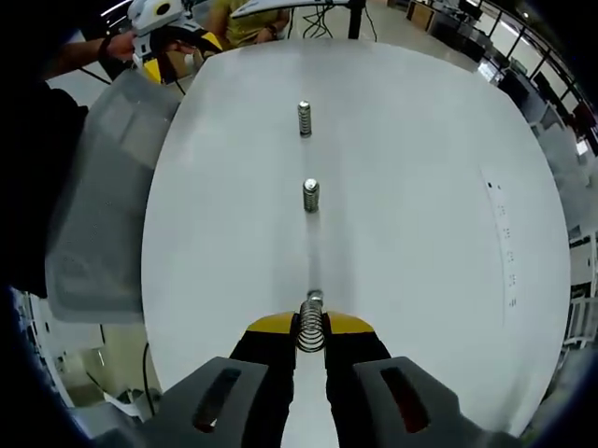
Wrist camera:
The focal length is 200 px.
is the spot at 238,148 nearer to camera compared to the spot at 355,273
(A) No (B) Yes
=> (A)
What depth does the camera see the spot at 368,270 at?
(A) 21.1 centimeters (B) 4.4 centimeters (C) 9.7 centimeters (D) 46.0 centimeters
=> (A)
I'd like the distance from the camera to the spot at 412,137.
(A) 226.4 centimeters (B) 109.5 centimeters (C) 25.6 centimeters (D) 53.0 centimeters
=> (C)
What's the as-the-crow-flies distance from the spot at 253,194 to the spot at 412,137?
(A) 35.4 centimeters (B) 49.5 centimeters (C) 25.3 centimeters (D) 69.3 centimeters
=> (C)
Where along the depth axis is the spot at 271,189, counting from the camera?
(A) 23.6 centimeters (B) 35.7 centimeters
=> (A)
Give the depth of the spot at 253,194 relative to the camera.
(A) 15.8 centimeters (B) 23.5 centimeters (C) 35.0 centimeters (D) 52.2 centimeters
=> (B)
Report the depth value at the spot at 345,155.
(A) 12.1 centimeters (B) 50.2 centimeters (C) 6.0 centimeters (D) 24.7 centimeters
=> (D)
The spot at 271,189 from the spot at 238,148, distance?
(A) 14.2 centimeters (B) 8.7 centimeters
=> (B)
